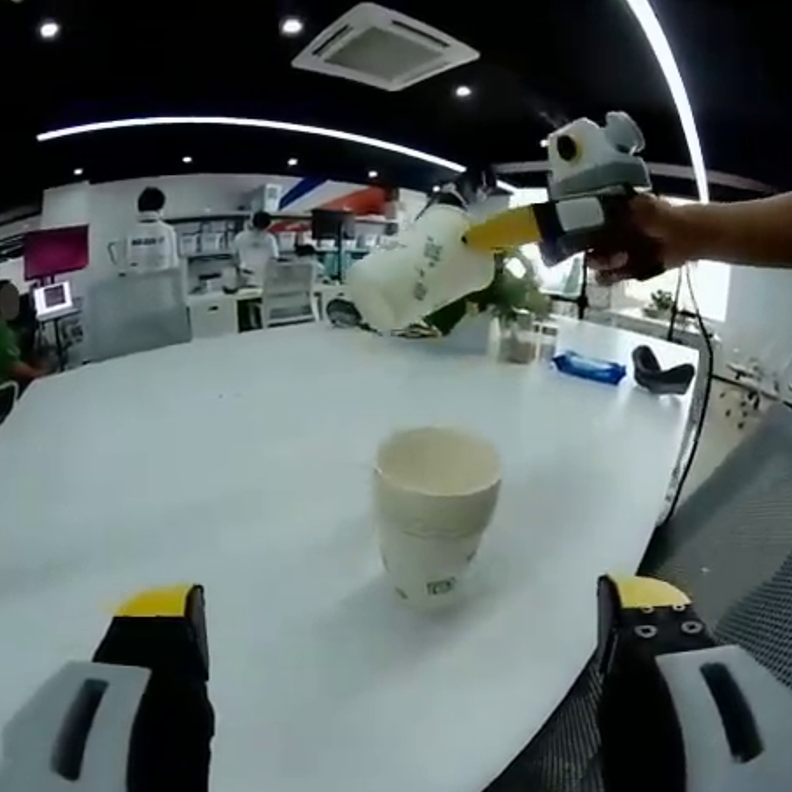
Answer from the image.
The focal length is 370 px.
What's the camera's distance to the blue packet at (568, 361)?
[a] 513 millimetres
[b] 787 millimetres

[b]

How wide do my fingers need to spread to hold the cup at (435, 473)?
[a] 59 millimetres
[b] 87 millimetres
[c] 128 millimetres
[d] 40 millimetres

[a]

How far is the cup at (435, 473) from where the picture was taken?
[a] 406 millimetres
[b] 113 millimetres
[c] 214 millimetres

[c]

